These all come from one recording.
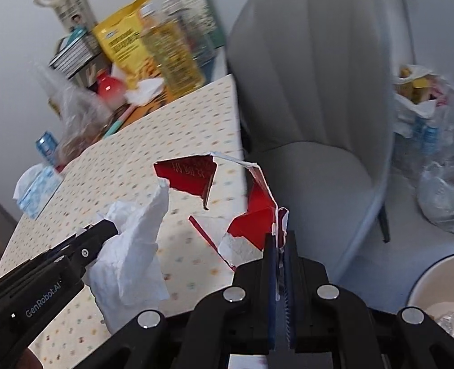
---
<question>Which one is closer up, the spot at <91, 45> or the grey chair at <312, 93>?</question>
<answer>The grey chair at <312, 93>.</answer>
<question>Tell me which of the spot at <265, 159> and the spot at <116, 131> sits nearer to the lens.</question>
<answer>The spot at <116, 131>.</answer>
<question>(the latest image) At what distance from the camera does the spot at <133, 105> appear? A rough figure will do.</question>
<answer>~29 in.</answer>
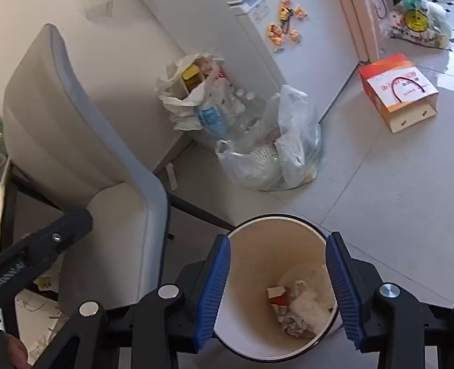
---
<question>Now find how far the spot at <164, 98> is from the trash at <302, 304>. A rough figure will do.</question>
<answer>~31 in.</answer>
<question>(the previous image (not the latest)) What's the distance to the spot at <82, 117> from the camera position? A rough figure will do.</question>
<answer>~28 in.</answer>
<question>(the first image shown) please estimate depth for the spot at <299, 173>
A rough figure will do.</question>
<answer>~27 in.</answer>
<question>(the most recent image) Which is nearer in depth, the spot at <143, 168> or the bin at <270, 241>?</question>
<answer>The bin at <270, 241>.</answer>
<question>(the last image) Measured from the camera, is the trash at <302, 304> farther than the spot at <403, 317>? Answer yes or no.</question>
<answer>Yes.</answer>
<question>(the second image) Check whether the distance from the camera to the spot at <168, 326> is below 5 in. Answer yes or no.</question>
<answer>Yes.</answer>
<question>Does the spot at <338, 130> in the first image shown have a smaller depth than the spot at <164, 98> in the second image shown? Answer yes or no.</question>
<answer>Yes.</answer>
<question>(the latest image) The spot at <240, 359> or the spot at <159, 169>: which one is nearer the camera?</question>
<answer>The spot at <240, 359>.</answer>
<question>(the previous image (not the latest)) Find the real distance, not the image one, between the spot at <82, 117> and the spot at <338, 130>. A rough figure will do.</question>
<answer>~28 in.</answer>
